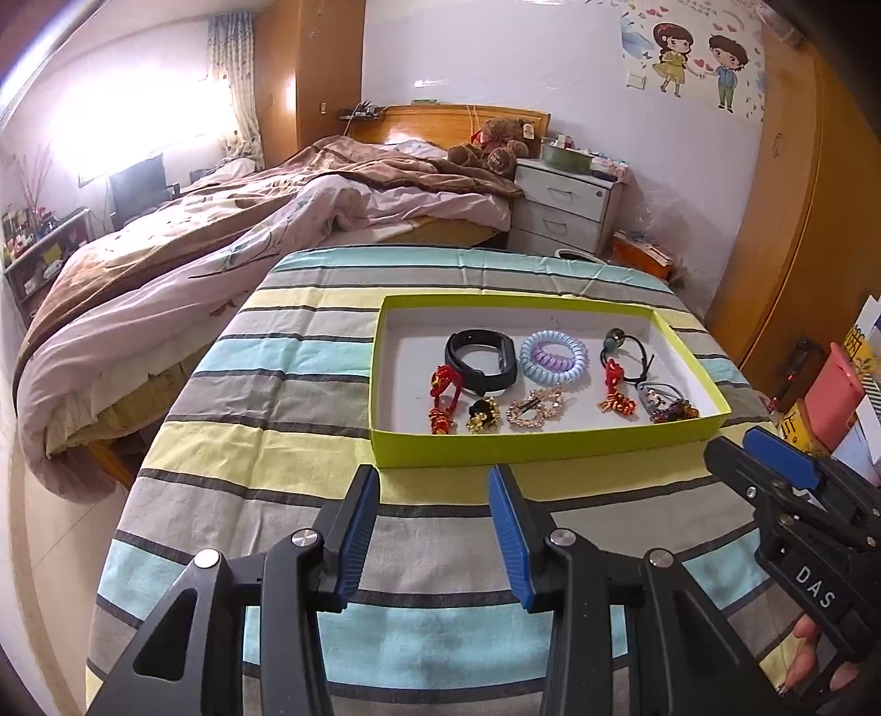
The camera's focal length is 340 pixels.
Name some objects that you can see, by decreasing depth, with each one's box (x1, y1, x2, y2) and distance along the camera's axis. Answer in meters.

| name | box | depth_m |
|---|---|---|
| brown teddy bear | [448, 117, 529, 179] | 1.211 |
| white nightstand | [508, 159, 623, 256] | 1.125 |
| green shallow box | [369, 292, 731, 468] | 0.294 |
| black hair tie | [600, 328, 655, 385] | 0.286 |
| spiral hair tie | [519, 330, 588, 385] | 0.265 |
| black smart band | [445, 329, 518, 397] | 0.233 |

